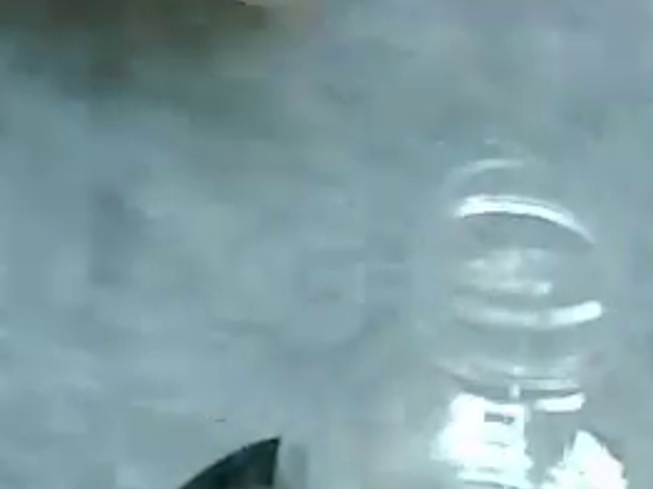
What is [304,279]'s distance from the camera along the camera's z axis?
8.64 inches

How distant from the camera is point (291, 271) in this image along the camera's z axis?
219 millimetres

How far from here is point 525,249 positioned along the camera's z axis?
0.210 metres

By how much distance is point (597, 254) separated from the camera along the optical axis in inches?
8.36

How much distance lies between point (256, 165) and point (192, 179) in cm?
1.2

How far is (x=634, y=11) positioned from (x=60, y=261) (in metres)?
0.119

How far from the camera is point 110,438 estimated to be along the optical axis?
22.6 centimetres

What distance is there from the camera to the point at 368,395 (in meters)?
0.213

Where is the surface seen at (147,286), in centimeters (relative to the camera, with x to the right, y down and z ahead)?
(-3.3, 0.8, 22.2)

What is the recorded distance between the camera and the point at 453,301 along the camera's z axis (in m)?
0.209

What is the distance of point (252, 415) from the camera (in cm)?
22.4

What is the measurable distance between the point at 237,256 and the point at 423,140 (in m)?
0.042

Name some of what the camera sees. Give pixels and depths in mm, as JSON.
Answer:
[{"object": "uncapped bottle", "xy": [510, 301], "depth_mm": 206}]

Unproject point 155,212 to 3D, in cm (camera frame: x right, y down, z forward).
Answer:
(-3.2, -0.6, 22.0)

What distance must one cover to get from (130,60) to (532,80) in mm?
75
